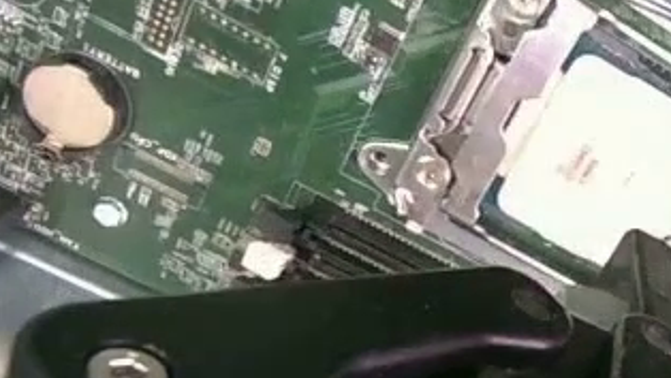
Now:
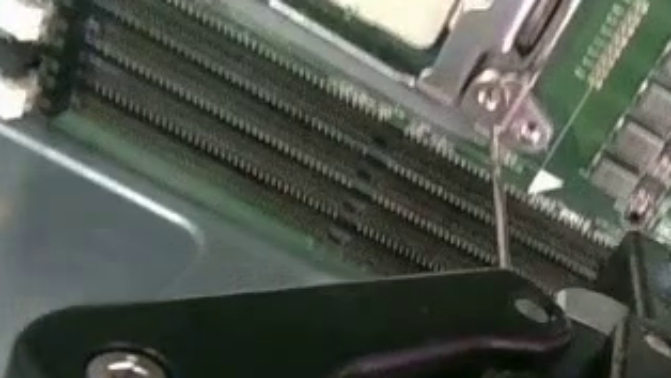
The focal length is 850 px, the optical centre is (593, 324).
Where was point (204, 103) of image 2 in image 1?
hidden
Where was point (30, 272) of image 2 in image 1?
out of view
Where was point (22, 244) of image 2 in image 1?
out of view
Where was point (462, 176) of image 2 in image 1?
hidden
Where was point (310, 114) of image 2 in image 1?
hidden
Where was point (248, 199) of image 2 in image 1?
out of view
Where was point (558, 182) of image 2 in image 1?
out of view
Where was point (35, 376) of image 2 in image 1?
on the gripper
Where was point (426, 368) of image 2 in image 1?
on the gripper
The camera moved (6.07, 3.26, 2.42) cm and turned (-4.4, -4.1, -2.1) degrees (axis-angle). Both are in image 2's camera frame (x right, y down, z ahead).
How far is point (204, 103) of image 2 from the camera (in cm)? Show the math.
In image 1: hidden, so can't triangulate
Depth ≈ 20.3 cm
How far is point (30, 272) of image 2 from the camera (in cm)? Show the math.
In image 1: out of view, so can't triangulate
Depth ≈ 18.0 cm
